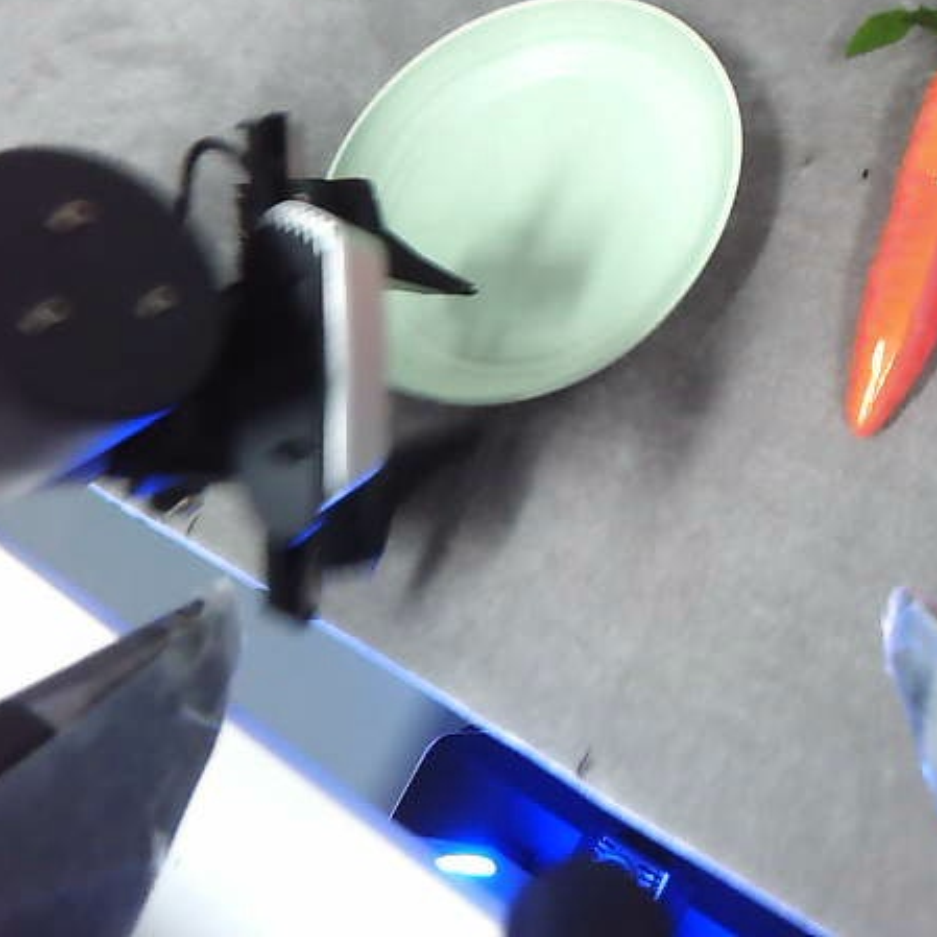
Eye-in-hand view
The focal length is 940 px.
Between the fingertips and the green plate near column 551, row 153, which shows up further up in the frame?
The green plate near column 551, row 153 is further up in the frame.
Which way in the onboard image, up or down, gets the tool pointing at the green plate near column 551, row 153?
Shift up, then it points at the green plate.
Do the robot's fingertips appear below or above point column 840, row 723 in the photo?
In the photo, the robot's fingertips are above point column 840, row 723.
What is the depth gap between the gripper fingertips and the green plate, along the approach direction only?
That'd be 13.3 inches.
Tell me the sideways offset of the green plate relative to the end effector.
0.3 inches to the left, roughly.
